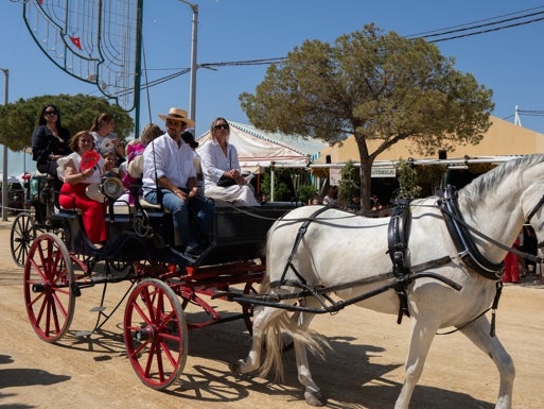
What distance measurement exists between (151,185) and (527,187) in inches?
133

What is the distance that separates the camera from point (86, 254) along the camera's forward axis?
21.2 feet

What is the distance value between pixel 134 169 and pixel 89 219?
0.83 meters

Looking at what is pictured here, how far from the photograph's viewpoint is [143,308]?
809 cm

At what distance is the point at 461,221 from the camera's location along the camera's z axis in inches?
157

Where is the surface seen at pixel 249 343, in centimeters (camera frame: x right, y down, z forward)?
(-24, 152, 645)

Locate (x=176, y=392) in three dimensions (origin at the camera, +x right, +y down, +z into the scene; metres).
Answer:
(-0.79, 1.56, 4.91)

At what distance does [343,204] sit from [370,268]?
14339mm

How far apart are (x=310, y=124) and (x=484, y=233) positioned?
42.4ft

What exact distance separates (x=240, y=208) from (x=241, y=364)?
1409mm

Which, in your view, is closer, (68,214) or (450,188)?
(450,188)

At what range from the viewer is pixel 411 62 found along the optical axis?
49.4 ft

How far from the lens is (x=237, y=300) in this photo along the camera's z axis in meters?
5.14

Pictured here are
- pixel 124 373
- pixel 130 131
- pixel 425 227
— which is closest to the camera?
pixel 425 227

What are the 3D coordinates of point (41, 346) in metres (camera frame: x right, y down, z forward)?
(-2.36, 1.46, 6.13)

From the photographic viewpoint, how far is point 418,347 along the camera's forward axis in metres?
3.97

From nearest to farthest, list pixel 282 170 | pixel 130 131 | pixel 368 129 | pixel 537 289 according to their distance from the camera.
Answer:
pixel 537 289 < pixel 368 129 < pixel 282 170 < pixel 130 131

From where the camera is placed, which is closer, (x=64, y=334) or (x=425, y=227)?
(x=425, y=227)

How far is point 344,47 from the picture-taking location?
1576 cm

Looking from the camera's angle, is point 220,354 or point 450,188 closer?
point 450,188

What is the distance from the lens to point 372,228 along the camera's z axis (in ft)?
14.7

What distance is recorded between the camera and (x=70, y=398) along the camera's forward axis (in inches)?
183

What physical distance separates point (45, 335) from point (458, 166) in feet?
41.3
